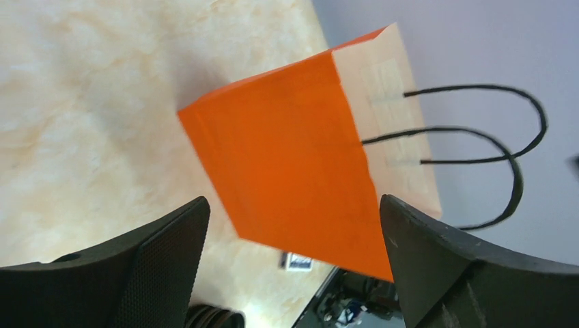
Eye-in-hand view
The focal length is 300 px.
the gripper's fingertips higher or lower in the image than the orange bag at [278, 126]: lower
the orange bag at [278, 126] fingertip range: 5.6 inches
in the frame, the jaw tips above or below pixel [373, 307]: above
